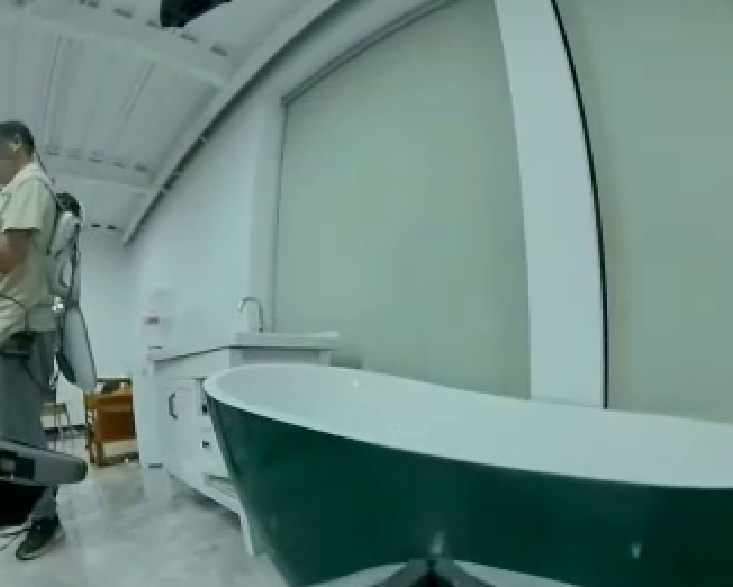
What's the depth of the point at (327, 255) in this frame? Give it in feet. No need to be exact. Leave out the unit. 6
Let me know the depth of the point at (351, 266). Give it in feet. No need to be exact. Leave out the unit. 5
Tell me the distance from the camera to the point at (230, 133). Give it in feet. No need to be exact. Leave out the unit. 8
Estimate the extra distance from the camera to the point at (387, 289) compared with the point at (527, 534). Give it in feet. No need to be exact. Leave out the unit. 4
Which of the two, the point at (594, 376) or the point at (480, 151), is further from the camera? point at (480, 151)
Give me the direct distance from the point at (387, 289) to the point at (480, 151). Give it in feet. No need to be exact. Leave out the unit. 2
